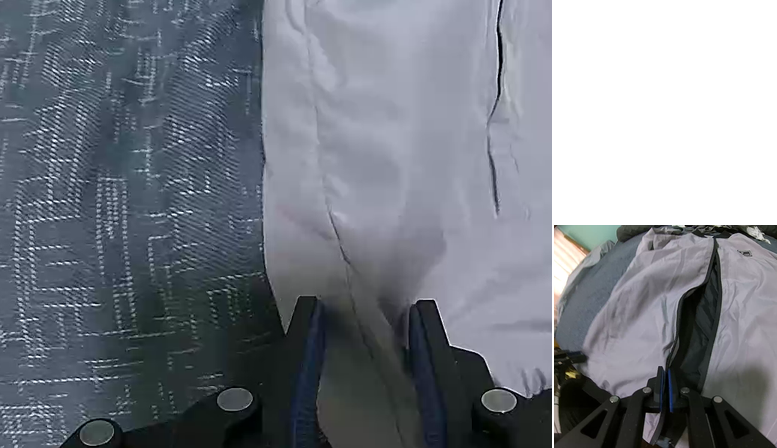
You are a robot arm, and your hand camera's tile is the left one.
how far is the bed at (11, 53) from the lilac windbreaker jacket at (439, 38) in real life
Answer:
I'd say 16 cm.
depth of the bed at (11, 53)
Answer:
Depth: 14 cm.
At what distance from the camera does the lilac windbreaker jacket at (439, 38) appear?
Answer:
Maybe 15 cm.
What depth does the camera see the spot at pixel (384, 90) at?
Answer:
Close to 15 cm.
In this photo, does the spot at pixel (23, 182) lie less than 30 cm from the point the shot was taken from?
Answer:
Yes
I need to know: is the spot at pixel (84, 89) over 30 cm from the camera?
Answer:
No
